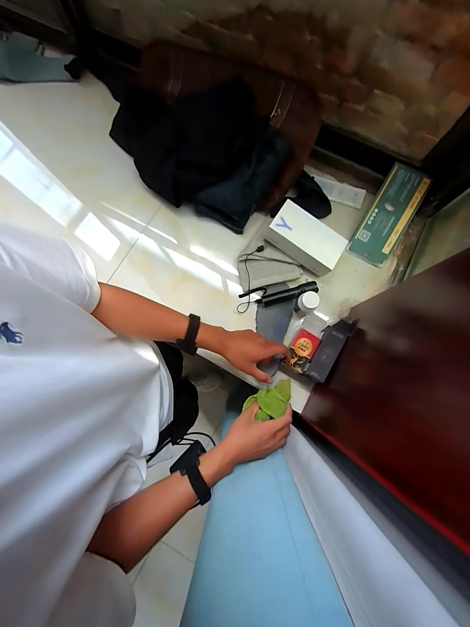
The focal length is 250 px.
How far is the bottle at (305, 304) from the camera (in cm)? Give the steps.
Opposite edges: (294, 311), (318, 295)
Actual size ≈ 6.8 cm
Size in the image = √((318 - 294)² + (311 - 295)²) = 29 px
Distance = focal length · actual size / size in the image = 250 · 6.8 / 29 = 58.6 cm
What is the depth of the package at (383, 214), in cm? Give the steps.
Opposite edges: (415, 169), (362, 260)
Actual size ≈ 27.3 cm
Size in the image = √((415 - 362)² + (260 - 169)²) = 105 px
Distance = focal length · actual size / size in the image = 250 · 27.3 / 105 = 65.0 cm
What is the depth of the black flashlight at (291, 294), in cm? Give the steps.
Opposite edges: (257, 302), (317, 286)
Actual size ≈ 15.7 cm
Size in the image = √((317 - 257)² + (302 - 286)²) = 62 px
Distance = focal length · actual size / size in the image = 250 · 15.7 / 62 = 63.3 cm
